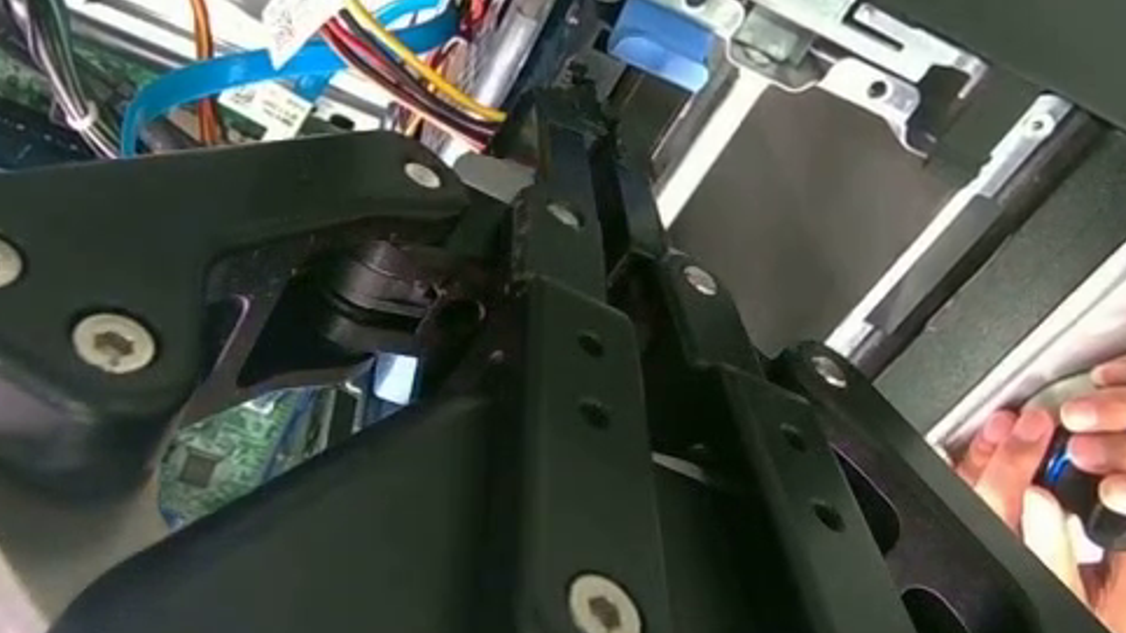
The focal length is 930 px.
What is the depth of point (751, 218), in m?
0.267
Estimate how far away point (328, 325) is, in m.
0.113
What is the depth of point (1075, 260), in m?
0.155
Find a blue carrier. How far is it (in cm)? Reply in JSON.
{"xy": [669, 29], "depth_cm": 14.9}
